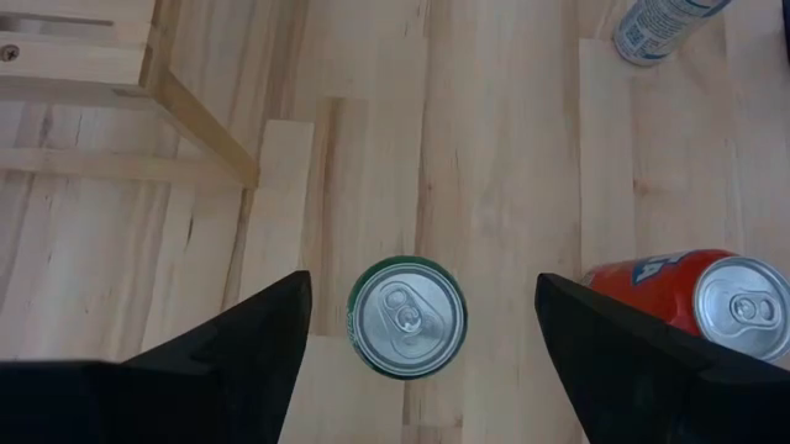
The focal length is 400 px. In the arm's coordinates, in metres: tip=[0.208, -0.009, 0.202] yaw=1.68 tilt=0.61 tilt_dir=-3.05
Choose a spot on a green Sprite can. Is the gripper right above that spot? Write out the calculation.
Green Sprite can: pixel (407, 313)
Spot straight below the gripper: (416, 312)
Offset right in the image ≈ -0.005 m
Offset up in the image ≈ 0.000 m
Image right, in the arm's axes = (cos(yaw), sin(yaw)) = (cos(1.68), sin(1.68)) = (-0.109, 0.994)
Image up, in the arm's axes = (-sin(yaw), cos(yaw)) = (-0.994, -0.109)
Move = offset right * image right + offset up * image up = -0.005 * (-0.109, 0.994) + 0.000 * (-0.994, -0.109) = (0.001, -0.005) m
Goal = tip + move = (0.208, -0.009) + (0.001, -0.005) = (0.209, -0.014) m
Length of the move = sqrt(0.001^2 + (-0.005)^2) = 0.005 m
Lined up (within 0.02 m)? 0.005 < 0.02, so yes
